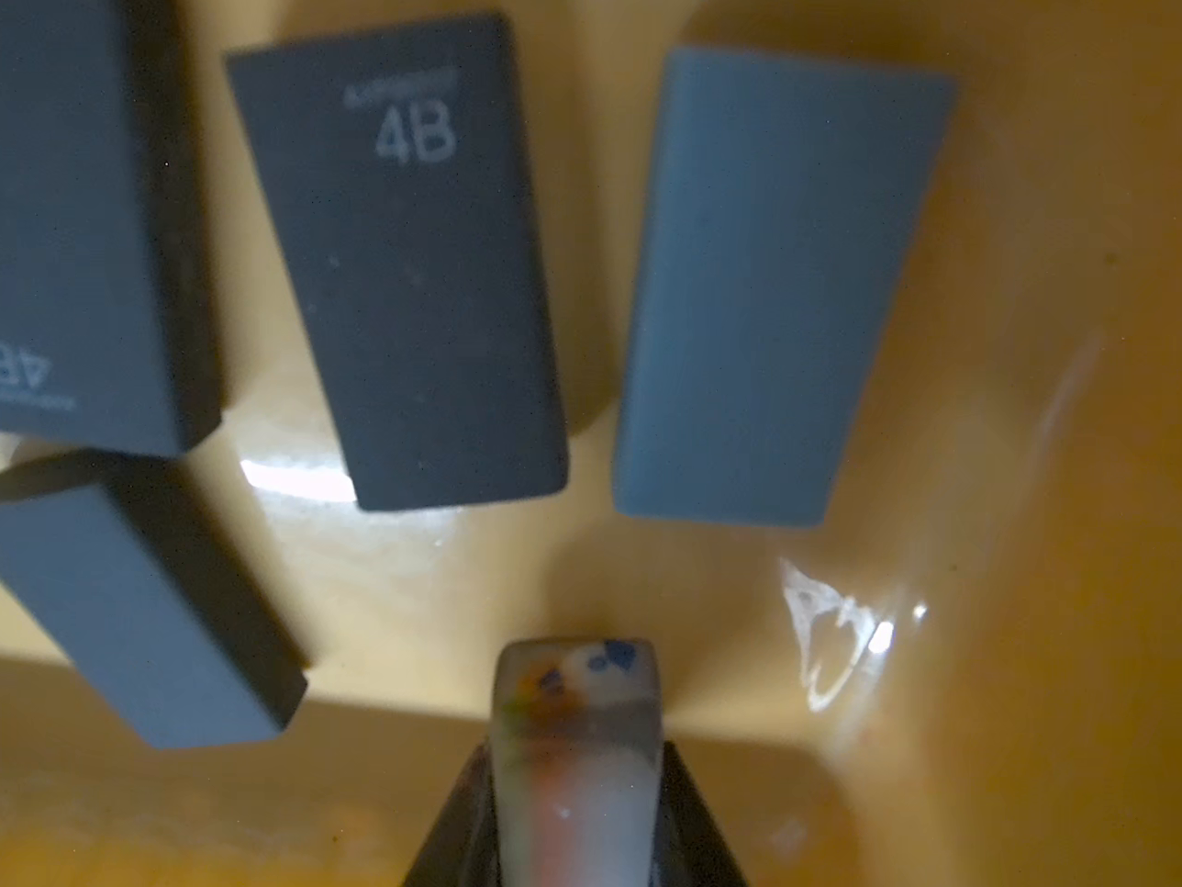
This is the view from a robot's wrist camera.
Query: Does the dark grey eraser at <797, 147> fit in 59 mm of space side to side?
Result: yes
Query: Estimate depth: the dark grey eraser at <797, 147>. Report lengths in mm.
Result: It's roughly 52 mm from the lens.
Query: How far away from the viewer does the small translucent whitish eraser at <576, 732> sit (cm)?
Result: The camera is 7.2 cm from the small translucent whitish eraser at <576, 732>.
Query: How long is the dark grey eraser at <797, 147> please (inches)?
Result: Maybe 1.7 in.
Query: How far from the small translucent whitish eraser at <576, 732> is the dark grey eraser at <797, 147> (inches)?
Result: roughly 2.4 in
